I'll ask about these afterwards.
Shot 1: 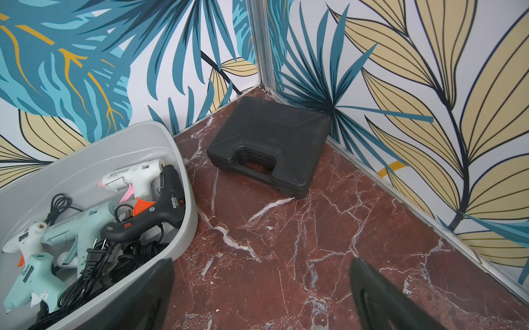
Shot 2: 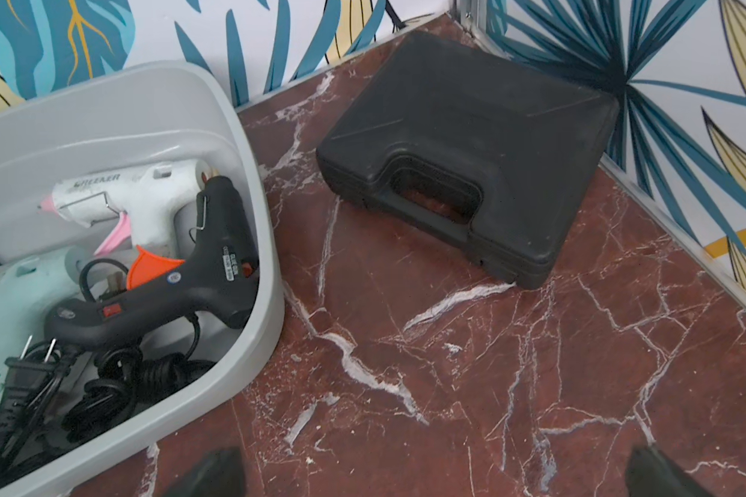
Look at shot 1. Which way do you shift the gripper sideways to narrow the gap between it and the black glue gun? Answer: left
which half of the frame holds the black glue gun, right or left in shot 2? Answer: left
